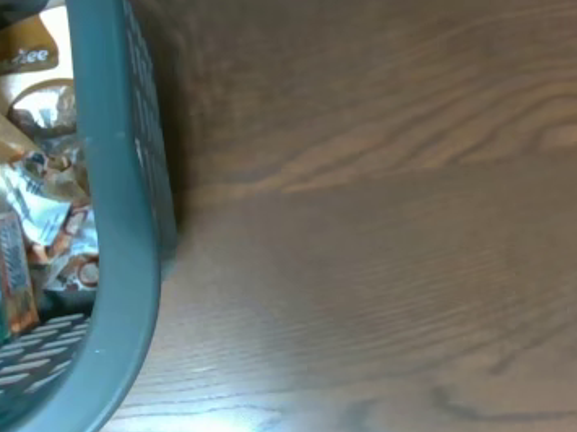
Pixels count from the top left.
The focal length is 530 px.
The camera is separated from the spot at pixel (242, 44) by 455 mm.
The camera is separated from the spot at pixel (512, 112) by 448 mm.
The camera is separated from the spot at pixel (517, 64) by 451 mm.
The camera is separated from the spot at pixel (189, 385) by 433 mm.
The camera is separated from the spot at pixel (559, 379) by 430 mm.
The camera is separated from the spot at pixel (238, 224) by 443 mm.
